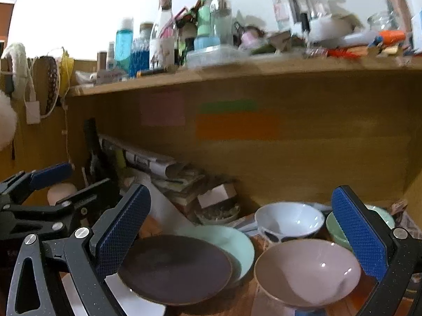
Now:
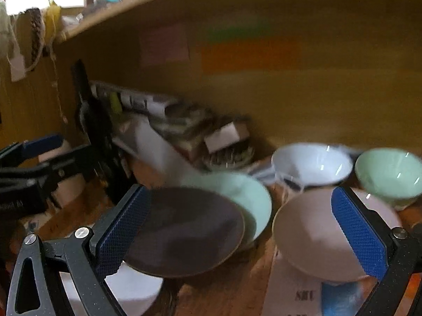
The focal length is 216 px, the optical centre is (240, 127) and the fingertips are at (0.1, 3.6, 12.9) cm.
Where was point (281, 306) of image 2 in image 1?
out of view
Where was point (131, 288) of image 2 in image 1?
[137, 314]
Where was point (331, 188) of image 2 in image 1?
[304, 238]
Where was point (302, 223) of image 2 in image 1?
[280, 264]
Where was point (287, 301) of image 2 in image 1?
out of view
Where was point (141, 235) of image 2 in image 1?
[145, 273]
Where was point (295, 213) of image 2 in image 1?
[274, 257]
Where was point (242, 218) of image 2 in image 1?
[230, 263]
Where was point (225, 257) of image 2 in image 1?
[216, 292]
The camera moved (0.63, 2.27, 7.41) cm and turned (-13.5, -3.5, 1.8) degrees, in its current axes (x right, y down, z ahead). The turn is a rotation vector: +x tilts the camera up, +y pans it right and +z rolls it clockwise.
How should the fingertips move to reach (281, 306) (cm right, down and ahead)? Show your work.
Same point in image 1: out of view, so can't triangulate
Depth by eye ~ 16.1 cm
Right of the camera ~ 4.2 cm
Down from the camera ~ 18.3 cm
From the fingertips = (right, down, depth) - fingertips = (4.2, 18.3, 16.1) - (0.1, 3.6, 12.9) = (4.1, 14.7, 3.2) cm
Would the fingertips close on that exact spot? no
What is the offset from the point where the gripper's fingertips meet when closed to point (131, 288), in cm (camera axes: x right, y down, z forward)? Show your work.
Same point in image 1: (137, 314)
Lens distortion: too large to triangulate
Depth by eye ~ 17.6 cm
Right of the camera ~ -12.8 cm
Down from the camera ~ 18.8 cm
From the fingertips = (right, down, depth) - fingertips = (-12.8, 18.8, 17.6) - (0.1, 3.6, 12.9) = (-12.9, 15.2, 4.7) cm
Would the fingertips close on that exact spot? no
